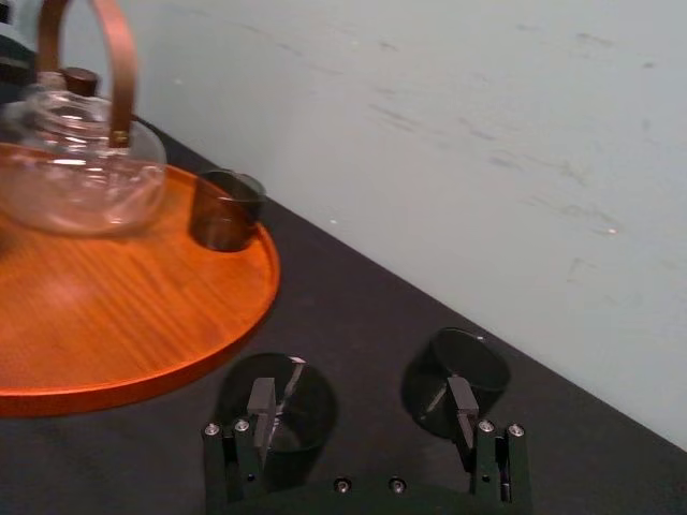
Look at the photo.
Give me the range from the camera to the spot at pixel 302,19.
480mm.
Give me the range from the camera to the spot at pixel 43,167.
323mm.
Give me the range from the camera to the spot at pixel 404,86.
450mm.
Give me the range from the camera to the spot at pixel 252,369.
256mm.
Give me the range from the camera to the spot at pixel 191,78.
582mm.
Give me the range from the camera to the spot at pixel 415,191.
483mm.
